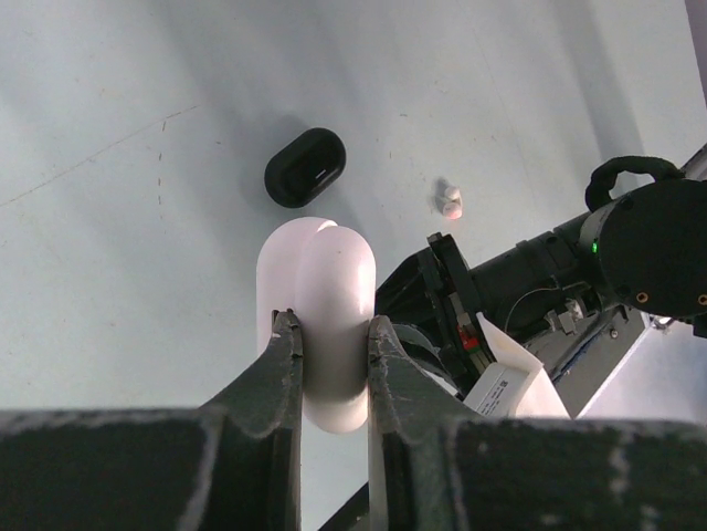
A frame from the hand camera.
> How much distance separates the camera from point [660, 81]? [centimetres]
63.4
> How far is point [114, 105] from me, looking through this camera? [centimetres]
27.8
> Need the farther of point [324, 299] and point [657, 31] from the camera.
point [657, 31]
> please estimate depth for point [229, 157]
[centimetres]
31.7
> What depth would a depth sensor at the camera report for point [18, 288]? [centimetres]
25.4
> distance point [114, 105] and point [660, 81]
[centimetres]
67.3
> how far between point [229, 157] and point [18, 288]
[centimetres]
14.4
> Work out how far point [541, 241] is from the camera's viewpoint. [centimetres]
27.7
